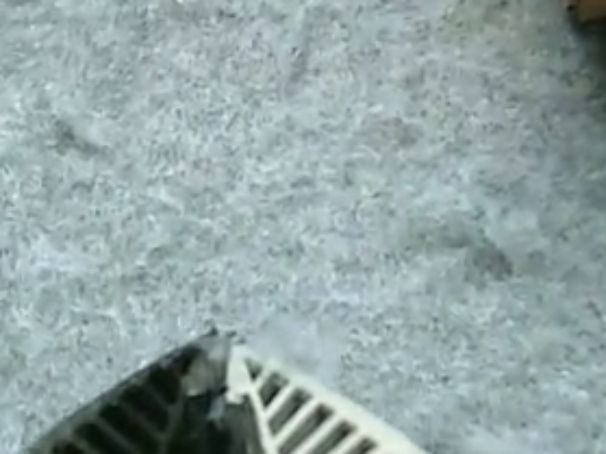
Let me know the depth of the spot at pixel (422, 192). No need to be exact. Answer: That's 17 cm.
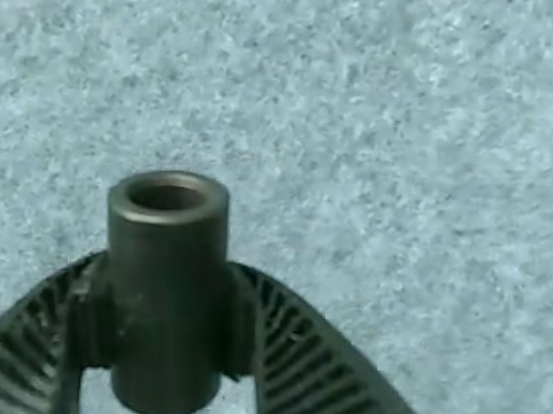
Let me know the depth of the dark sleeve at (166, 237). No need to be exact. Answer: That's 10 cm.
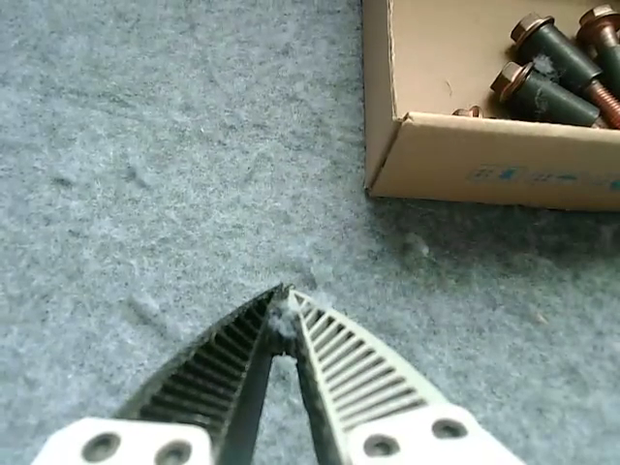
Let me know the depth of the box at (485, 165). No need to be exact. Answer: That's 15 cm.
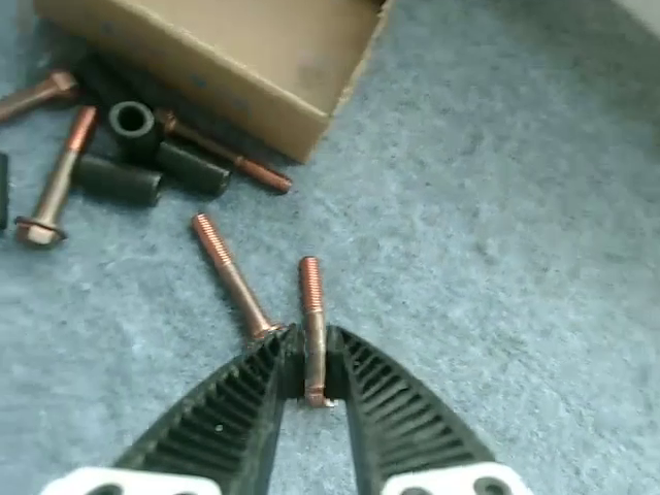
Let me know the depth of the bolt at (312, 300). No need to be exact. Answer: That's 23 cm.
